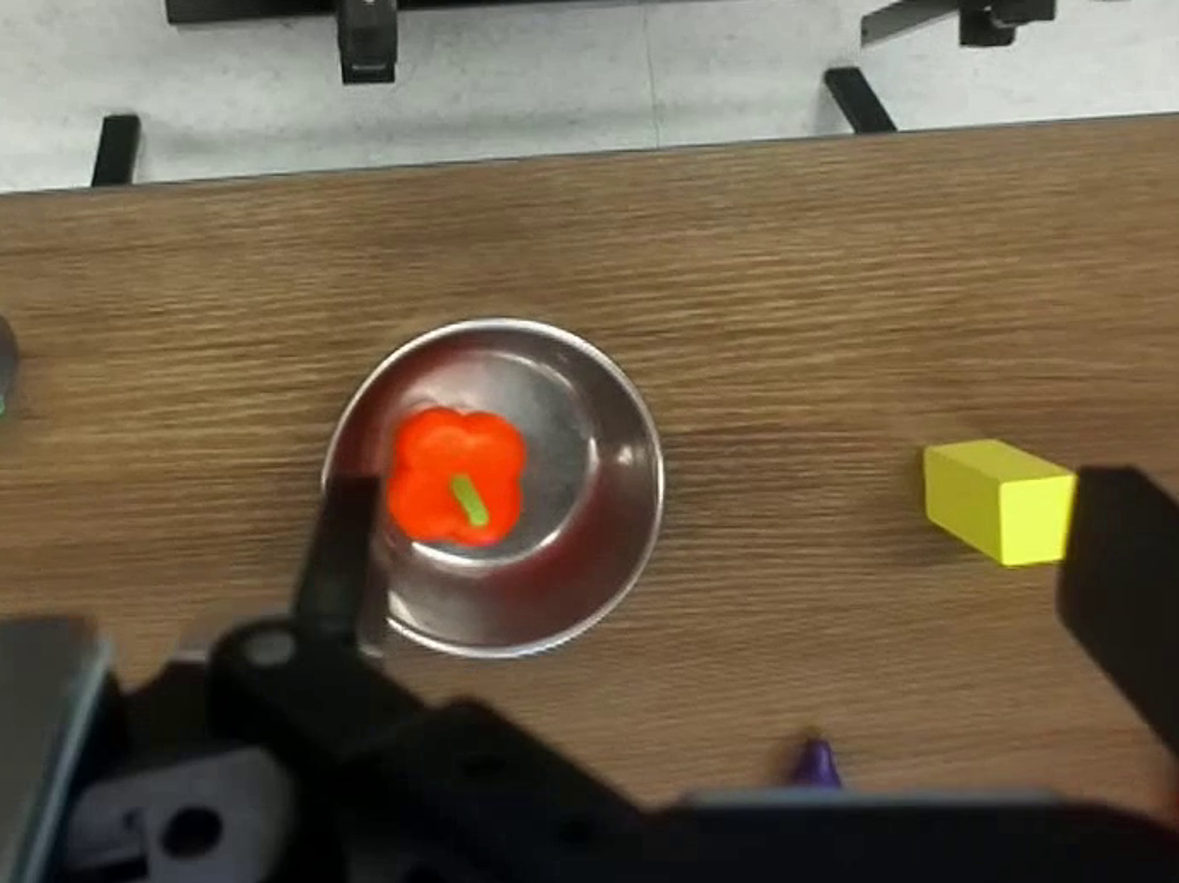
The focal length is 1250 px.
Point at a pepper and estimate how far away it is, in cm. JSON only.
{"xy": [457, 448], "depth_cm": 44.6}
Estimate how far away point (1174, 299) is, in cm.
48.6
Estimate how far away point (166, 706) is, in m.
0.113
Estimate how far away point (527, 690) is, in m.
0.487
